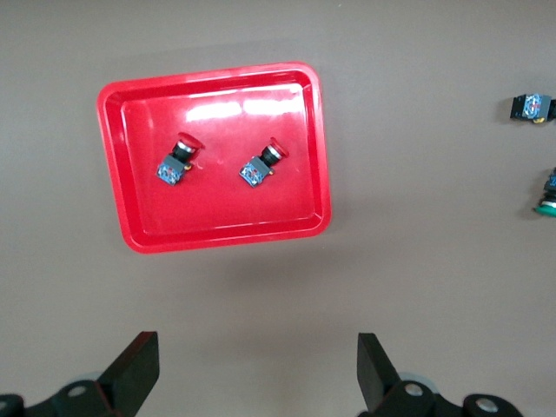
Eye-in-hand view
> If I'm looking through this camera, how far away is the red tray seen at 218,239, in inches?
21.0 inches
